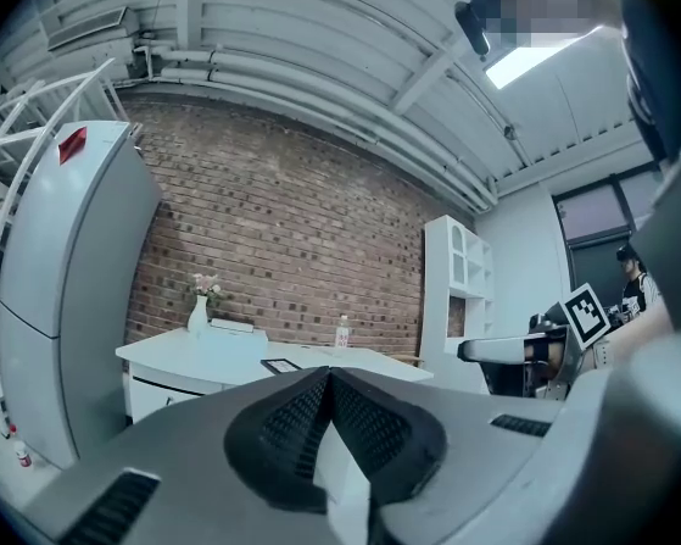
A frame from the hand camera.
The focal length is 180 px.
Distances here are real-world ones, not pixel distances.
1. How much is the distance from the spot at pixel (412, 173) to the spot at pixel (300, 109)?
Around 139.0cm.
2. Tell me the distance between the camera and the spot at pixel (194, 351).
56.9cm, roughly.
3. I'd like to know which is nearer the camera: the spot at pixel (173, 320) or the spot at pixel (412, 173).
Looks like the spot at pixel (173, 320).
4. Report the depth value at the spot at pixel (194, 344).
It's 64.6cm away.
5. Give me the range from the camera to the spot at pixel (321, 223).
Its depth is about 132.5cm.
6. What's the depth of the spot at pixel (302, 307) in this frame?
About 118.0cm.
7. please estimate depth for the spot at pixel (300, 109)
It's about 120.3cm away.
